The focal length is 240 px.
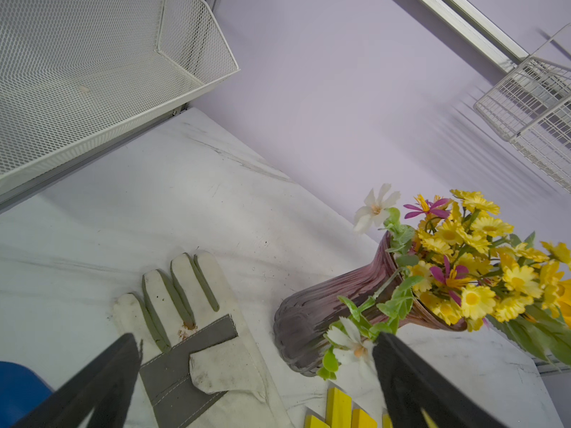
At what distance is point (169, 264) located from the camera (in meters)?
0.327

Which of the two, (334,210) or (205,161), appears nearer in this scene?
(205,161)

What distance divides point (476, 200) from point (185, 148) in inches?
18.06

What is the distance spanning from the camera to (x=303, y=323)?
0.318 meters

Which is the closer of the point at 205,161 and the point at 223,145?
the point at 205,161

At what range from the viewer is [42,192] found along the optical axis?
0.285 m

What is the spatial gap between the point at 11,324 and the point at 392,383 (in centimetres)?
32.9

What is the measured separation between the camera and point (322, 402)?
0.342 m

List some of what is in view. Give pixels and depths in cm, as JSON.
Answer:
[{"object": "glove", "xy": [205, 296], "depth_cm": 32.4}]

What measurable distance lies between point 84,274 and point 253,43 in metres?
0.479

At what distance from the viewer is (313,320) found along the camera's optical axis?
0.309 meters

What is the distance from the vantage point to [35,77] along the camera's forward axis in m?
0.223

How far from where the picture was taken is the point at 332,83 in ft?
1.605

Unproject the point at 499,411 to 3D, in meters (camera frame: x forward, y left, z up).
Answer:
(0.539, -0.426, -0.373)

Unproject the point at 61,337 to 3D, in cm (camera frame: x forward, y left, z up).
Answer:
(22.4, 22.9, -11.8)

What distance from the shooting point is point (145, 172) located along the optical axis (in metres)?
0.390

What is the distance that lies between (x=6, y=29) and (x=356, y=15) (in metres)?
0.467

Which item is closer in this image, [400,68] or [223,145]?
[400,68]
